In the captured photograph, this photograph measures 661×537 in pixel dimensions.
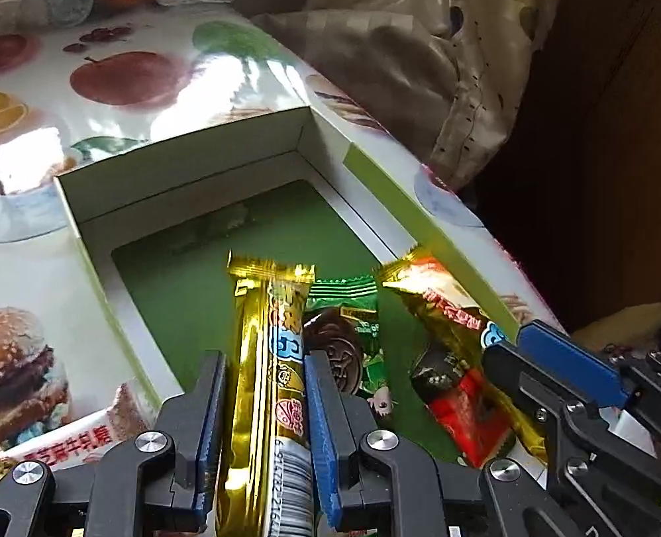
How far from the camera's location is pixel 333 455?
0.08 m

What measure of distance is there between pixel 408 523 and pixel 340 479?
0.73 inches

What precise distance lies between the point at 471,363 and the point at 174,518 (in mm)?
141

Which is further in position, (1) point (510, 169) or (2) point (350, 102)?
(1) point (510, 169)

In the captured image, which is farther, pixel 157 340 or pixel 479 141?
pixel 479 141

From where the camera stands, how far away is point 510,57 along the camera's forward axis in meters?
0.49

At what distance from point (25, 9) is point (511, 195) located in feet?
2.91

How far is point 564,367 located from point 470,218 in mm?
138

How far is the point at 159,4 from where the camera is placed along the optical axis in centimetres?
33.5

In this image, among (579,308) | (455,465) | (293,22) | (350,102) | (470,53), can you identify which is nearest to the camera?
(455,465)

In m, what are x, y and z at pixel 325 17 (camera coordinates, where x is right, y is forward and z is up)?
(0.006, 0.510, 0.360)

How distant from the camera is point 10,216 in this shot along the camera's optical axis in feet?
0.53

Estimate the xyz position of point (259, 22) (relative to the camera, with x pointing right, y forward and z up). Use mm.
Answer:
(-94, 530, 374)

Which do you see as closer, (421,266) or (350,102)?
(421,266)

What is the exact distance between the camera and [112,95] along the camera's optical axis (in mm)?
234

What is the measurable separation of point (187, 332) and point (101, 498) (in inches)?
4.28

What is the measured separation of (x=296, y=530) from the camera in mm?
77

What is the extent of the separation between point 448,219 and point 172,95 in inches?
8.04

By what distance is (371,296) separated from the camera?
18.6 centimetres

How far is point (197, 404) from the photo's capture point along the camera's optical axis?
0.292ft

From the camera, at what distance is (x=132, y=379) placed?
5.21 inches

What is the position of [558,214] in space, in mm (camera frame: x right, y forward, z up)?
(509, 797, 114)

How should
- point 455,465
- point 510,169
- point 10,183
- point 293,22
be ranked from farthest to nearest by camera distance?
point 510,169 > point 293,22 > point 10,183 > point 455,465
